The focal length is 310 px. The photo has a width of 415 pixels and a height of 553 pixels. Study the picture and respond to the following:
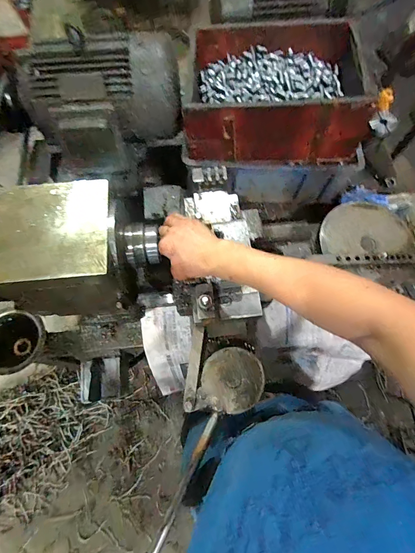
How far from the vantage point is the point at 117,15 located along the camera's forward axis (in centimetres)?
104.4

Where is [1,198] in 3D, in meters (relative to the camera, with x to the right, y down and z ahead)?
(-0.306, -0.117, 0.461)

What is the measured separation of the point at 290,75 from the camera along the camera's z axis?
2.130ft

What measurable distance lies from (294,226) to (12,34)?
30.53 inches

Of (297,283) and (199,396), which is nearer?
(297,283)

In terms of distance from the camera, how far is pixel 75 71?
0.567 meters

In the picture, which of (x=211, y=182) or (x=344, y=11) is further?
(x=344, y=11)

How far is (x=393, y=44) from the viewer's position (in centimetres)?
203.7

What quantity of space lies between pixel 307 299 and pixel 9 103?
27.19 inches

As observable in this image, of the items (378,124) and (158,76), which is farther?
(378,124)

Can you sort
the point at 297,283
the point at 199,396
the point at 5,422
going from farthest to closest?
the point at 5,422, the point at 199,396, the point at 297,283

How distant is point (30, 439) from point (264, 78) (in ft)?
4.494

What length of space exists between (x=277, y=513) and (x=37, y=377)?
1.291 m

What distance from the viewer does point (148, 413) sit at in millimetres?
1288

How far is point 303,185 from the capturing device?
0.732 m

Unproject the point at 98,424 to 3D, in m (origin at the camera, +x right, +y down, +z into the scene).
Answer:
(-0.442, 0.598, 1.256)

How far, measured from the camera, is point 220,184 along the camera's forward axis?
61.9cm

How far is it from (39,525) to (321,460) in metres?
1.394

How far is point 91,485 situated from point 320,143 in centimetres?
139.7

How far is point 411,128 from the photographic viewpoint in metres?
1.915

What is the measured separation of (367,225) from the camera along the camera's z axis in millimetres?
637

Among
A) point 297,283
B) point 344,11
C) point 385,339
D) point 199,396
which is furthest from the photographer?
point 344,11

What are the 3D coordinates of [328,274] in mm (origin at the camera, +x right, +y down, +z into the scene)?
(128, -2, 328)
